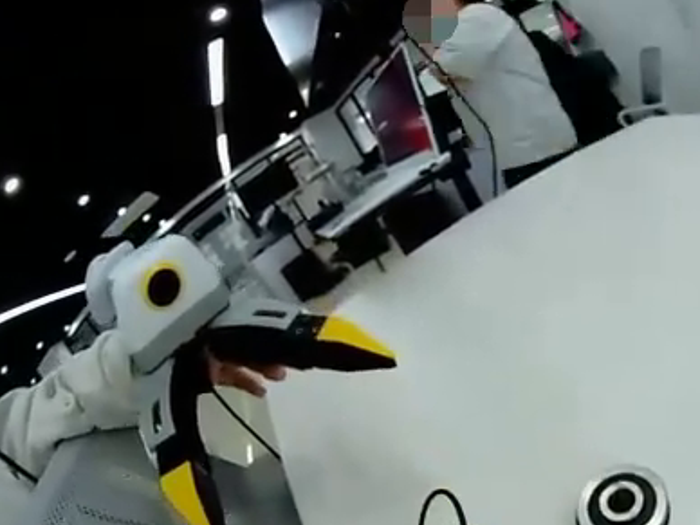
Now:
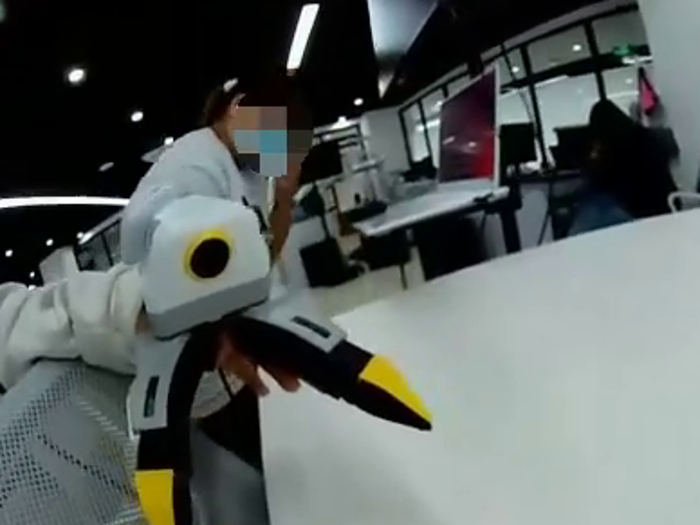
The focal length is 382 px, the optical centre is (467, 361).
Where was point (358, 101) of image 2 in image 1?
[292, 114]
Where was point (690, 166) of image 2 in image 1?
[631, 82]
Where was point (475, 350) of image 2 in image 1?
[452, 313]
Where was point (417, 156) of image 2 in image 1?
[367, 146]
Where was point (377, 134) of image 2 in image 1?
[322, 138]
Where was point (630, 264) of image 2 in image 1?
[585, 190]
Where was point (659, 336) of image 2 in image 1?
[622, 250]
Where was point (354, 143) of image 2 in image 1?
[302, 154]
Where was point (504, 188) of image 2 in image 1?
[445, 154]
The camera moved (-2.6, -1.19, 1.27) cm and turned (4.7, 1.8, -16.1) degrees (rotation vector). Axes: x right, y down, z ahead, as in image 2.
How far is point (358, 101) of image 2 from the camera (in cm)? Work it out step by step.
Match in image 1: (292, 114)
Lens distortion: too large to triangulate
Depth by eye ≈ 350.5 cm
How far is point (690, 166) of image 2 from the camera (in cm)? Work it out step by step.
Match in image 1: (631, 82)
Lens distortion: too large to triangulate
Depth by eye ≈ 162.9 cm
